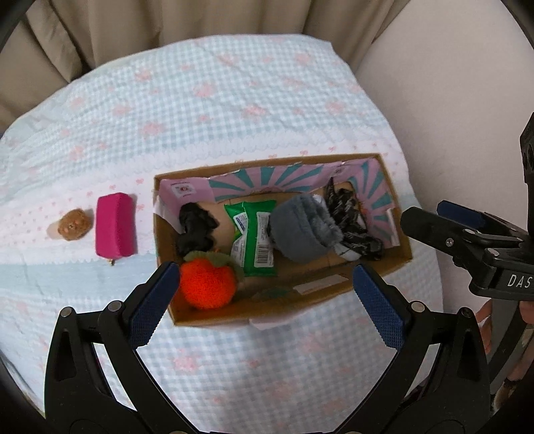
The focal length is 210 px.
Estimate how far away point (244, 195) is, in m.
0.315
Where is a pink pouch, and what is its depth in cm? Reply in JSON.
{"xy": [115, 228], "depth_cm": 27.1}
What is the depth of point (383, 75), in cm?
50.2
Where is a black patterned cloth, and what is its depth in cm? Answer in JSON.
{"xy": [353, 213], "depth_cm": 31.0}
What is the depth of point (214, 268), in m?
0.241
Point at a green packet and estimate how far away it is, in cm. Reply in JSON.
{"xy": [257, 240], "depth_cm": 28.6}
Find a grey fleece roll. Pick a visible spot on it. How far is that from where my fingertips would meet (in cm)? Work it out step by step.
Where the fingertips would meet: at (265, 260), depth ≈ 13.1 cm
Grey fleece roll: at (303, 230), depth ≈ 25.7 cm
Forward = object depth - fingertip depth = 25.7 - 13.1 = 12.6 cm
Right of the fingertips ≈ 4.9 cm
Down from the fingertips ≈ -0.4 cm
Straight-line distance = √(forward² + right² + down²) = √(12.6² + 4.9² + (-0.4)²) = 13.5 cm
